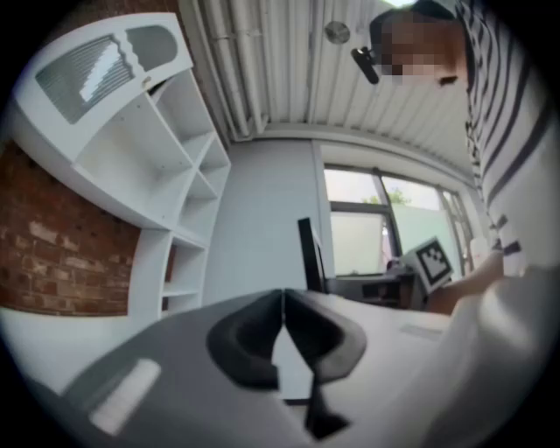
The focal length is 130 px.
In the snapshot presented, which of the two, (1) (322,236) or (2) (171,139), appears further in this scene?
(1) (322,236)

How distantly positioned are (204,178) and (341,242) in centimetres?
137.7

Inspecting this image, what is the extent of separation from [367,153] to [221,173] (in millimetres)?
1790

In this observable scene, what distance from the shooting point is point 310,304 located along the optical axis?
7.4 cm

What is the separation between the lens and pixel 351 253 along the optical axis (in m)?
1.321

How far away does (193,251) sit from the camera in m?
0.674

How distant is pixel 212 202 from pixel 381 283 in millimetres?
891

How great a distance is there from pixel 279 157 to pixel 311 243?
56.41 inches

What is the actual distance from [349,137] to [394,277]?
1828 mm

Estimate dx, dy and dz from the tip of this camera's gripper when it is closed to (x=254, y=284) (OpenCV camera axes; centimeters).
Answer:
(-20.0, 38.4, 77.6)

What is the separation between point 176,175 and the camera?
1.721 feet

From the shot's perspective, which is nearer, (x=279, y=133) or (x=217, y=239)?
(x=217, y=239)

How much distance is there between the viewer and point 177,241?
1.802 ft

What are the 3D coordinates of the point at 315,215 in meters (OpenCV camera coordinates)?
(0.287, -0.067, 1.083)

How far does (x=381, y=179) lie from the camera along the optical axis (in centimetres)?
157.0

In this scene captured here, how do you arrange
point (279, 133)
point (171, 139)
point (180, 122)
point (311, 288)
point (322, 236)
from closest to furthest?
point (311, 288) < point (171, 139) < point (180, 122) < point (322, 236) < point (279, 133)

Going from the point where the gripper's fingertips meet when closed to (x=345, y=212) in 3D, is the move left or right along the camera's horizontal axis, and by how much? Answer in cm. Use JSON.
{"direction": "right", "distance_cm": 74.8}

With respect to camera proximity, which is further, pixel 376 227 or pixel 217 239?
pixel 376 227

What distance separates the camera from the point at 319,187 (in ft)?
3.902

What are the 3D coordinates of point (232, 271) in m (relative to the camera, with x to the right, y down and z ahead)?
(-0.366, 0.361, 0.927)

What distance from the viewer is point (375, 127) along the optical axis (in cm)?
130.7

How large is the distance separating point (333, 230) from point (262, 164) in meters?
1.068

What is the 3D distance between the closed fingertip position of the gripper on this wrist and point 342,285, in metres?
0.104

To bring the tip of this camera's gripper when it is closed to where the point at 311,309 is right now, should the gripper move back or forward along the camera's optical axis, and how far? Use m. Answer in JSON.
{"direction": "back", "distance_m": 0.041}

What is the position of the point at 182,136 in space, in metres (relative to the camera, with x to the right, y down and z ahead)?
(-0.609, -0.543, 0.614)

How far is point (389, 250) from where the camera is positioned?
1.309 metres

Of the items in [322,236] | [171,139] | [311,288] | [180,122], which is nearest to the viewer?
[311,288]
